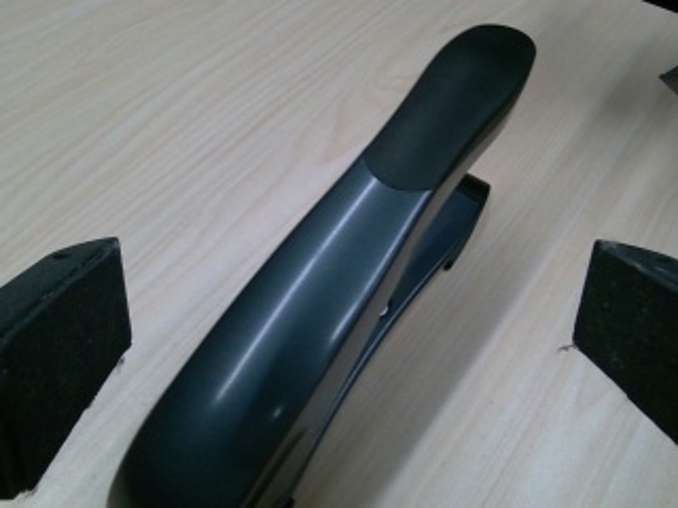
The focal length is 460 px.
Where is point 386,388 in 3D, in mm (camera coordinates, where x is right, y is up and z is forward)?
(21, -60, 205)

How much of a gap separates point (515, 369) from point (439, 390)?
38mm

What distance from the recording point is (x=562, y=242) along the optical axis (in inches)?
9.91

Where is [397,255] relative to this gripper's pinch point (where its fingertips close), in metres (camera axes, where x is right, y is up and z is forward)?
(0.012, 0.002, 0.030)

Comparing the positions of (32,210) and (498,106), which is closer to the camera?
(498,106)

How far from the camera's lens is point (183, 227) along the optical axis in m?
0.245

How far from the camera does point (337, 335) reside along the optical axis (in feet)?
0.432

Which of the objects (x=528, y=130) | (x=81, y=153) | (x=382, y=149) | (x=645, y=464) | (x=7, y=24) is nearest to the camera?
(x=382, y=149)

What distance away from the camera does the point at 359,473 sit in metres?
0.187

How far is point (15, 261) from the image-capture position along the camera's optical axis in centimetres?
22.9

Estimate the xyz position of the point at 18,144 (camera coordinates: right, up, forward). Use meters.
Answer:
(-0.196, 0.067, 0.271)

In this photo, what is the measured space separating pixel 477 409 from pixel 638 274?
0.456 feet

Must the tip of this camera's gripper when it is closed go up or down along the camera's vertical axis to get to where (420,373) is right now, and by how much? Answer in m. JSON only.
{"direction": "down", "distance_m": 0.052}

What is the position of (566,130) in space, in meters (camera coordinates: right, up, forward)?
(0.144, 0.079, 0.297)

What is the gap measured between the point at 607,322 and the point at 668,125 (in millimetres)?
287

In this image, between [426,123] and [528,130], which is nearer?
[426,123]

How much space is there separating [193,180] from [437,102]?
0.156 metres

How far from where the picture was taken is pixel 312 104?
0.982ft

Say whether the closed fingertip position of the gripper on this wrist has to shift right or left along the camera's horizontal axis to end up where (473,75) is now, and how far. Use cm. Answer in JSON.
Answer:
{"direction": "right", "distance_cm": 4.2}

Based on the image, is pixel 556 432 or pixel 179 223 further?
pixel 179 223

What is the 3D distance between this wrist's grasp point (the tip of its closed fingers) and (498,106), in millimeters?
89

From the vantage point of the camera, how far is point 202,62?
318mm

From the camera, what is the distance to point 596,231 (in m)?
0.257

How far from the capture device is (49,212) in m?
0.246

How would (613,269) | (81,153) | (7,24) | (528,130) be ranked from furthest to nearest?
(7,24) → (528,130) → (81,153) → (613,269)

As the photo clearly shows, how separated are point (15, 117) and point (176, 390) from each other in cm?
25.6

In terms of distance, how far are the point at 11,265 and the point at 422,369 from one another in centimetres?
21.2
